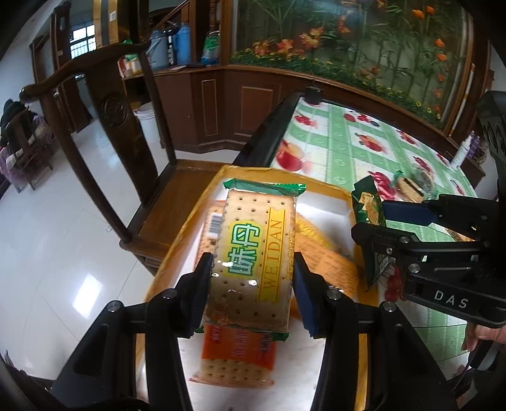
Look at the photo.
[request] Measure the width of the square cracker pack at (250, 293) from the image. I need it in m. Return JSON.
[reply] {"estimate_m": 0.045}
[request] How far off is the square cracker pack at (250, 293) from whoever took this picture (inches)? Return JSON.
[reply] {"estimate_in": 3.9}
